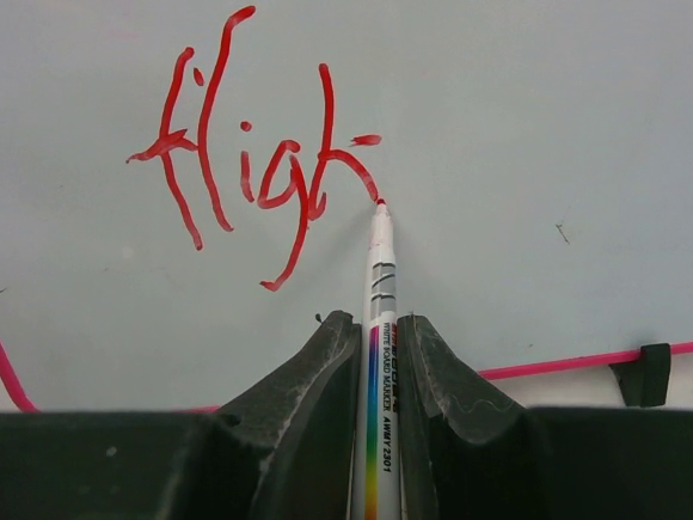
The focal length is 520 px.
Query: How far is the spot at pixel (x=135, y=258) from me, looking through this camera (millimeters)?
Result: The spot at pixel (x=135, y=258) sits about 205 mm away.
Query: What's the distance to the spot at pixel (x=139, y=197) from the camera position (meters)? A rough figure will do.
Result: Estimated at 0.20 m.
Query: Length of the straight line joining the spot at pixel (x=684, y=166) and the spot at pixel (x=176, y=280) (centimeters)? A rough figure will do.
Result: Looks like 21 cm.
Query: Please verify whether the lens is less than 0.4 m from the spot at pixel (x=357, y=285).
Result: Yes.
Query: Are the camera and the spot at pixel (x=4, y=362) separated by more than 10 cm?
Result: Yes.
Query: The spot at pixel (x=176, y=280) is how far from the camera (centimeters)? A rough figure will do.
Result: The depth is 21 cm.
